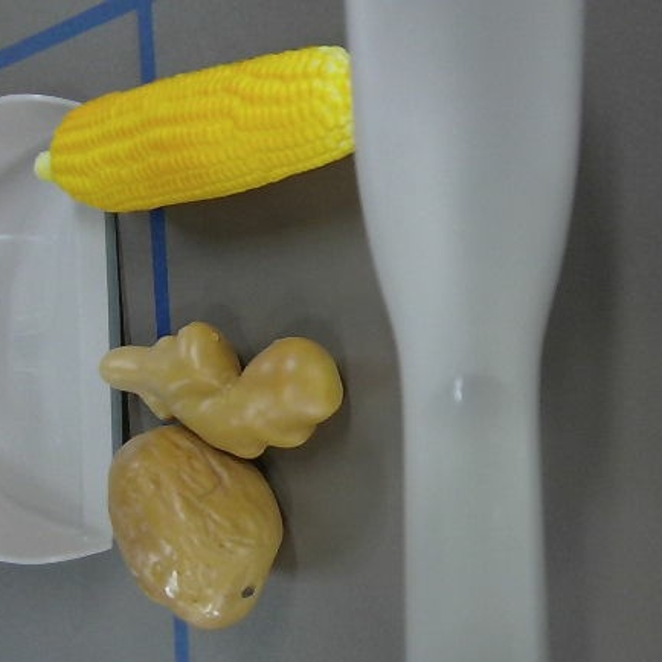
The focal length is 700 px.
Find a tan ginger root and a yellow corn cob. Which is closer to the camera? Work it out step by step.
Tan ginger root: pixel (188, 377), depth ≈ 30.0 cm
Yellow corn cob: pixel (218, 130), depth ≈ 25.7 cm
Compare the depths: 25.7 < 30.0
Closer to the camera: yellow corn cob
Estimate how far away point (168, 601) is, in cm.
28.3
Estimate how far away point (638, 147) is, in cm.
22.4
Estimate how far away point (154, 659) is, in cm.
36.8
